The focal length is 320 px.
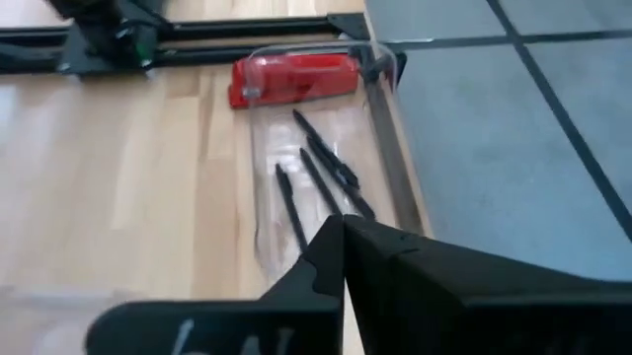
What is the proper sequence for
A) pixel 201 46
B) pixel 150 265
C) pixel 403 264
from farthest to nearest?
pixel 201 46 → pixel 150 265 → pixel 403 264

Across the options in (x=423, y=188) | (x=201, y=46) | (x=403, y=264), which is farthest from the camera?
(x=201, y=46)

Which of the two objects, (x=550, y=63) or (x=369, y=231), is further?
(x=550, y=63)

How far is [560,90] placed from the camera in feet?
5.323

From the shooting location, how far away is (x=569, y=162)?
4.658ft

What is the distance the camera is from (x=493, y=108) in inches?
60.52

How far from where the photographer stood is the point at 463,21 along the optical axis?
1.849 meters

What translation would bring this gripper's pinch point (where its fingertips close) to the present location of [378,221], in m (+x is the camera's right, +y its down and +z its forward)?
(0.062, 0.034, 0.268)

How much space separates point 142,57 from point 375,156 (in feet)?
1.134

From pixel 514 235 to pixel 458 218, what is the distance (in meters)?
0.225

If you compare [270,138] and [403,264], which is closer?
[403,264]

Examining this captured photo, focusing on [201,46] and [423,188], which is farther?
[201,46]

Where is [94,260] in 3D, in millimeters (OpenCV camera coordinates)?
(-239, 90, 340)

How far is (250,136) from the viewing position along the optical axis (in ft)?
1.384

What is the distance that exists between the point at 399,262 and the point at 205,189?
1.157 feet

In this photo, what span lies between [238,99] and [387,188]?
23.1 centimetres

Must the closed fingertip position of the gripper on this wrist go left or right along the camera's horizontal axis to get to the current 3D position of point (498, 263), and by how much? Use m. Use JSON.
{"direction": "right", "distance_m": 0.024}

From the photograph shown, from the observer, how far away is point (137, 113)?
428 millimetres

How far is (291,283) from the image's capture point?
2.41 inches

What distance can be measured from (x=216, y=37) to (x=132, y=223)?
29.9cm

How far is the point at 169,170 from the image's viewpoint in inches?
15.52

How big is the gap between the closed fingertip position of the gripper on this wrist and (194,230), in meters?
0.297

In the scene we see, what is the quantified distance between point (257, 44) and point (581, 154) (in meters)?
1.616

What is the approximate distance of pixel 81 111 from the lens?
1.394 ft

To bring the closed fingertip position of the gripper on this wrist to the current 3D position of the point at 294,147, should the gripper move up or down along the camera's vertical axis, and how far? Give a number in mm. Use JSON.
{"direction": "up", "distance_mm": 57}

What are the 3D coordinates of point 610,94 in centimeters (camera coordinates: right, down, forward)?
(150.7, -42.5, 162.6)

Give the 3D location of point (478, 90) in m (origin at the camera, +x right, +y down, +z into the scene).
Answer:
(0.806, -0.433, 1.588)
